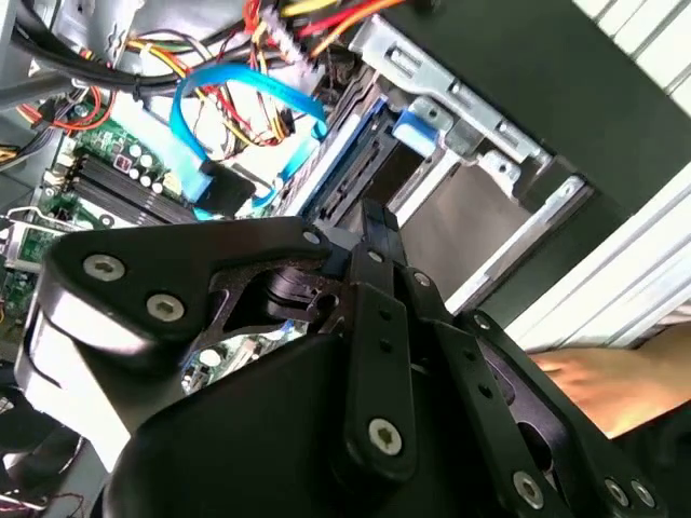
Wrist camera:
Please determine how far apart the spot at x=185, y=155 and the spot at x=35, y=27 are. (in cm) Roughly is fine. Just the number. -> 14
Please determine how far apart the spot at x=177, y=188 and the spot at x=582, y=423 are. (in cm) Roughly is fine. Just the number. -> 29
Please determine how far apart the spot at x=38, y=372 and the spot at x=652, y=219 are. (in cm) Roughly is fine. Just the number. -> 42
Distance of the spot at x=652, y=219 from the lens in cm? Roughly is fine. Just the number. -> 35
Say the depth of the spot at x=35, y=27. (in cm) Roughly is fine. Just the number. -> 19
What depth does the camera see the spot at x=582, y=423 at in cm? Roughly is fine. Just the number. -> 10
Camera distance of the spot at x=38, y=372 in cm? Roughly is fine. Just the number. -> 8
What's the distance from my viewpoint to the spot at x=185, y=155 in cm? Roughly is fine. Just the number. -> 11
